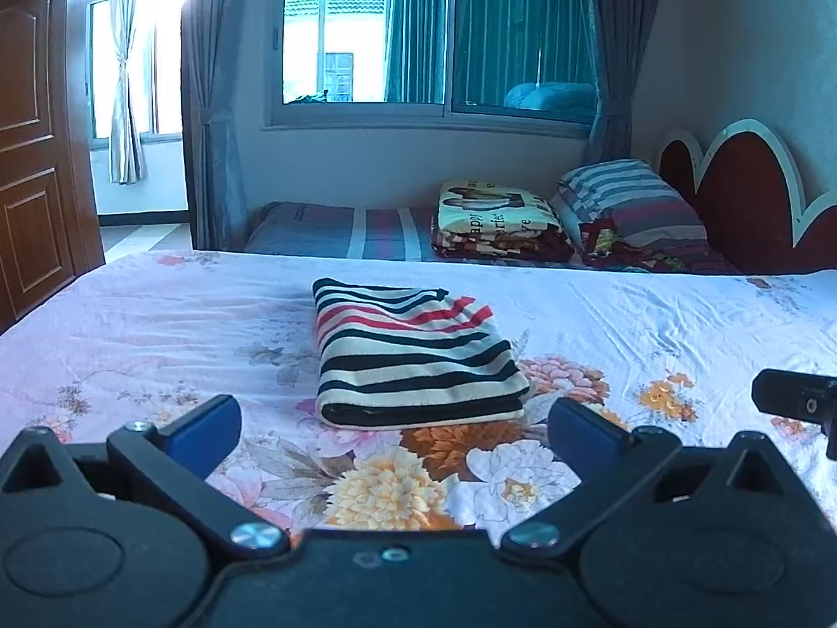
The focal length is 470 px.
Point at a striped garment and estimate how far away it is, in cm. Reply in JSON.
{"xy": [409, 358], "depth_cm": 45.9}
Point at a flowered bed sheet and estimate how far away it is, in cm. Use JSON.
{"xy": [92, 339], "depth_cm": 54.7}
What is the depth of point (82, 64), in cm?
203.2
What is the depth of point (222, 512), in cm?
6.6
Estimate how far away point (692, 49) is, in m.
1.852
